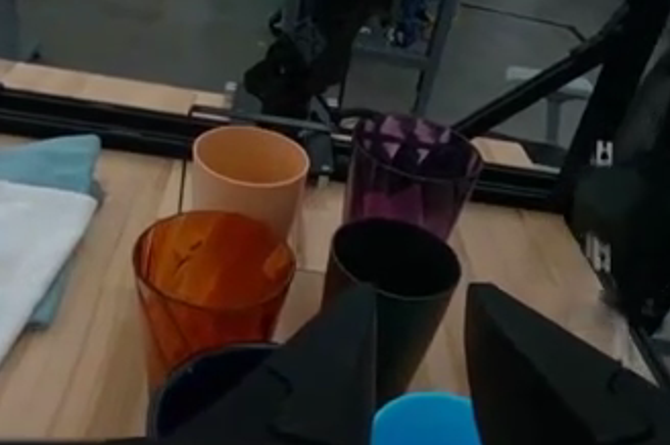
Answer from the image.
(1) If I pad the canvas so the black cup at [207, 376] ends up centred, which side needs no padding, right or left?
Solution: Right
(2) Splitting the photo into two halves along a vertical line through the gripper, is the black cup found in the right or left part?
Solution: Left
